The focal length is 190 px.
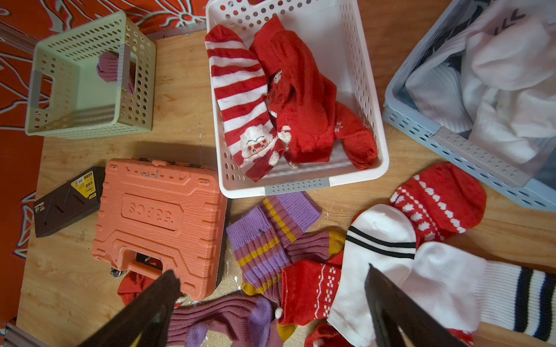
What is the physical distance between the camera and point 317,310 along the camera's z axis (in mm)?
265

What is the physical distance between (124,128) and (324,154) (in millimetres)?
404

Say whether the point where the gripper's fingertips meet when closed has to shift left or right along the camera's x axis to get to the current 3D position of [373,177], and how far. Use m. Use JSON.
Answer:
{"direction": "right", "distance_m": 0.111}

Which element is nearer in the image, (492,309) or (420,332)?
(420,332)

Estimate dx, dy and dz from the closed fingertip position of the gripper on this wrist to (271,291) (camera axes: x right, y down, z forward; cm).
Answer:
(-0.2, 12.3, 20.2)

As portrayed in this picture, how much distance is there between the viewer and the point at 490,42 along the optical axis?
0.621 feet

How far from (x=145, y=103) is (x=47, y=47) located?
310 millimetres

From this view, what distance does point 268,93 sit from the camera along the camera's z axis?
0.939 feet

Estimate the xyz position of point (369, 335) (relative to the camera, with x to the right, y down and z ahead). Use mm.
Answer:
(117, 185, 232)

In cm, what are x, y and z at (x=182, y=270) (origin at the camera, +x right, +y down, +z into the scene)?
(-14.3, 15.2, 31.1)

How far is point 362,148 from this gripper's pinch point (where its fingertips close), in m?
0.20

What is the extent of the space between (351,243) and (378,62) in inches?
10.10

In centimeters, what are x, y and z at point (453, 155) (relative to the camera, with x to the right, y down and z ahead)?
(22.0, -1.6, 23.6)

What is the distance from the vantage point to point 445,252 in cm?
23.5

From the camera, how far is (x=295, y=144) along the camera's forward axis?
0.29 m

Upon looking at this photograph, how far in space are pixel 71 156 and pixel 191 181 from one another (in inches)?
17.64

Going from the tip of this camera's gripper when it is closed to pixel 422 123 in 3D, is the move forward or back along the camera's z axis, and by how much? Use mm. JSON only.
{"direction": "forward", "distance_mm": 108}

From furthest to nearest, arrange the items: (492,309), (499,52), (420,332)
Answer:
1. (492,309)
2. (499,52)
3. (420,332)

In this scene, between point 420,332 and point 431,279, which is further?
point 431,279

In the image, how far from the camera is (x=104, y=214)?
379 millimetres

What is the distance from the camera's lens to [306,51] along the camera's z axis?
209mm

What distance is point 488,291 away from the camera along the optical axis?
0.23m

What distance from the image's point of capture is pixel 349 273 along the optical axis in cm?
26.2

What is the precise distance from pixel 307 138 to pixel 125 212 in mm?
351

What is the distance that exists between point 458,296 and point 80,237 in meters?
0.73

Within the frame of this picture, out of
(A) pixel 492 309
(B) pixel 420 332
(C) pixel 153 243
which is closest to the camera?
(B) pixel 420 332

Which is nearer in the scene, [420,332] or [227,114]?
[420,332]
